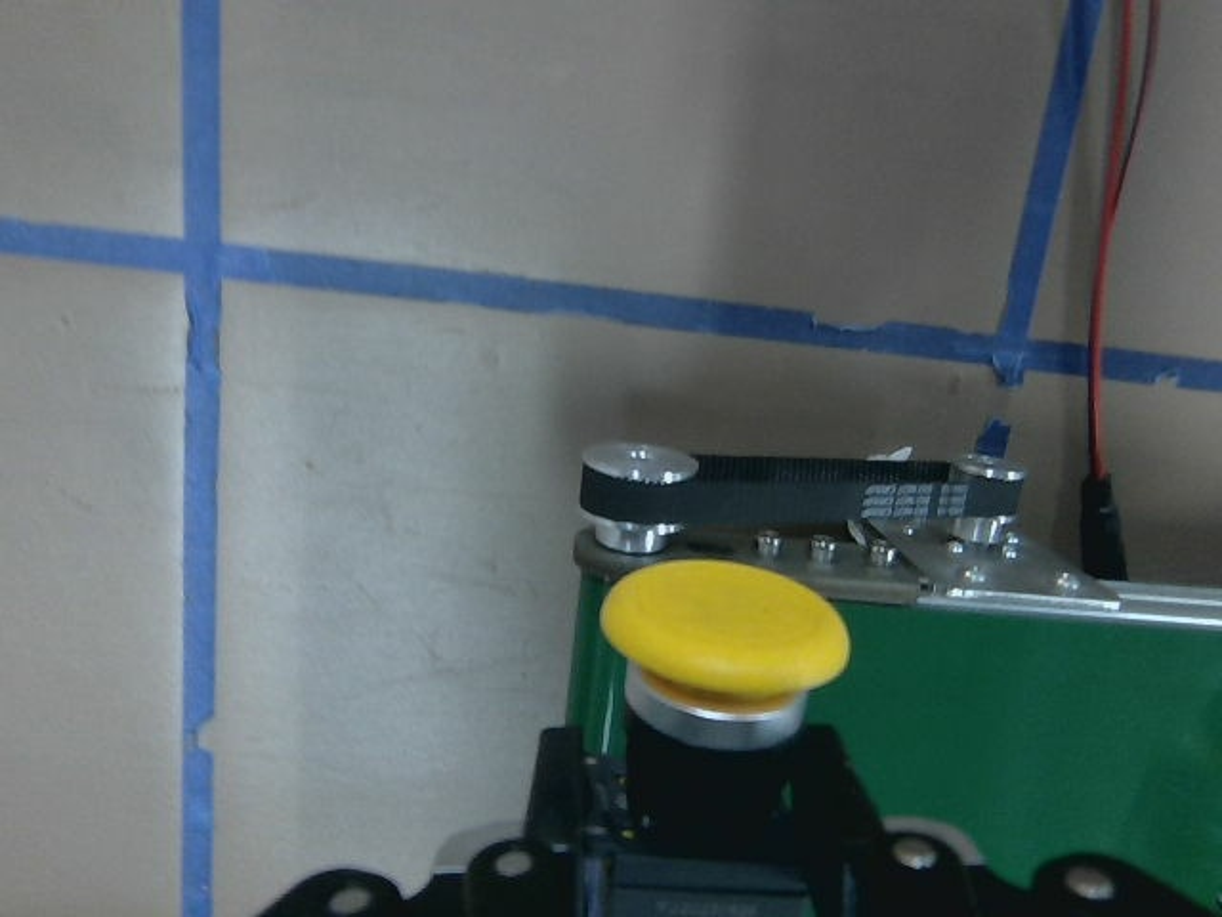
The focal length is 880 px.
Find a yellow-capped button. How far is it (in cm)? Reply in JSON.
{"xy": [722, 629], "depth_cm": 14.2}
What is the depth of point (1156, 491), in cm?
28.9
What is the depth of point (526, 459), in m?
0.27
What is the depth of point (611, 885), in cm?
13.3
